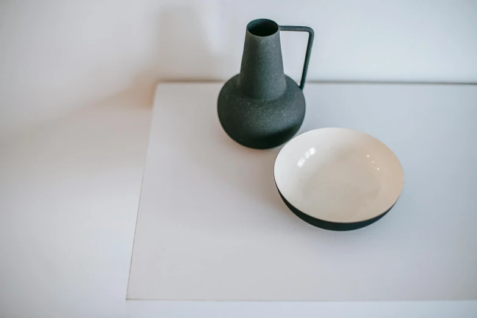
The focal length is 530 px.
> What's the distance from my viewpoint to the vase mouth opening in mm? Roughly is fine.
805
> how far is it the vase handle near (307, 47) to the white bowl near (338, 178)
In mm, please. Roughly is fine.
214
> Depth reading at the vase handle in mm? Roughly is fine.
836
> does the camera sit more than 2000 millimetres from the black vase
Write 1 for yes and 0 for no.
0
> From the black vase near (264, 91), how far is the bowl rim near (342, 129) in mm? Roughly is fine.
149
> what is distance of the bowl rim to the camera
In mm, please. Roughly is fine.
870
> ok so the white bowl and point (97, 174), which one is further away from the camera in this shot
point (97, 174)
